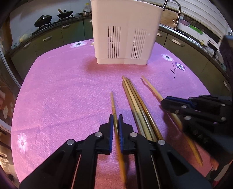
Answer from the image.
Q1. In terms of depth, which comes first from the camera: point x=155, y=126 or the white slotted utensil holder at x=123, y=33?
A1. Point x=155, y=126 is closest.

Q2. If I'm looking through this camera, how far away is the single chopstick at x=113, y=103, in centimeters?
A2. It's roughly 14.5 centimeters from the lens.

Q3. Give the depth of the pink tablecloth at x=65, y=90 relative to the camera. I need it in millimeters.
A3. Around 158 millimeters.

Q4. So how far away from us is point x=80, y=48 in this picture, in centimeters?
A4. It's about 27.4 centimeters away.

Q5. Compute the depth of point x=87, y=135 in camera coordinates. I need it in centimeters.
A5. Close to 11.3 centimeters.

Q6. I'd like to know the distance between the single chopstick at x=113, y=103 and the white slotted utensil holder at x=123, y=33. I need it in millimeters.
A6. roughly 137 millimeters

